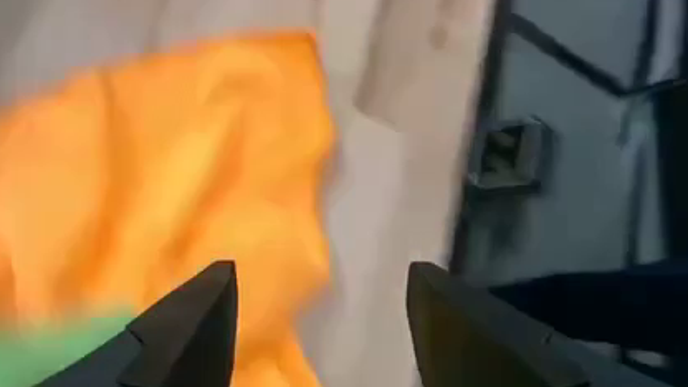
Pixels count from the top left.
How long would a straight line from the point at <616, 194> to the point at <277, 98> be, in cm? Approximately 190.9 centimetres.
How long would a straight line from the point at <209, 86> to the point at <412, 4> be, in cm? Approximately 17.2 centimetres.
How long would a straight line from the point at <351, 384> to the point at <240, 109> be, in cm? Approximately 17.4 centimetres.
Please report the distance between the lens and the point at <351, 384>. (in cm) Its depth is about 32.1 centimetres.
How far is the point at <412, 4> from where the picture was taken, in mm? The depth is 384 millimetres.
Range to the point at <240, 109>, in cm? The camera is 29.2 centimetres from the point at <240, 109>.
